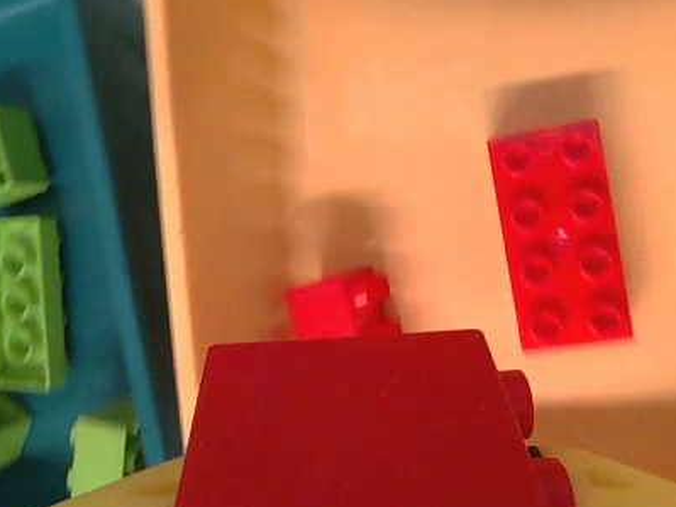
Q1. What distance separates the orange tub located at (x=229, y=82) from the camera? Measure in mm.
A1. 198 millimetres.

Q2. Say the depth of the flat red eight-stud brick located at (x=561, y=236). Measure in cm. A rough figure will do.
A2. 18 centimetres.

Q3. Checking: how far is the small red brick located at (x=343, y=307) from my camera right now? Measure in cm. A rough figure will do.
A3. 20 centimetres.

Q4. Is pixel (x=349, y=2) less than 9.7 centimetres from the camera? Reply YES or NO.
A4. NO.

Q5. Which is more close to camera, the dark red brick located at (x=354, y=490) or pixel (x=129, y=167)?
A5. The dark red brick located at (x=354, y=490).

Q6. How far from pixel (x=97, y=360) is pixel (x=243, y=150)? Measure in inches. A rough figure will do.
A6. 4 inches.

